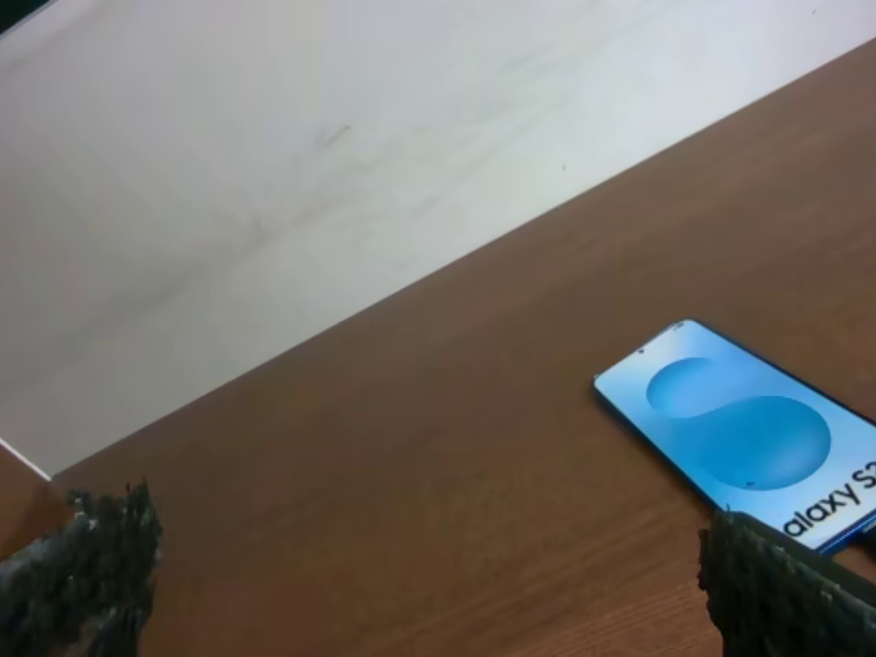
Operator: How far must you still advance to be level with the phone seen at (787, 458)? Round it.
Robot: 13 centimetres
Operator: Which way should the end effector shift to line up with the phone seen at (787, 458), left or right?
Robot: right
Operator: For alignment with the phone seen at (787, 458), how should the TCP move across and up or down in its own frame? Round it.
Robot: right: 15 centimetres, down: 9 centimetres
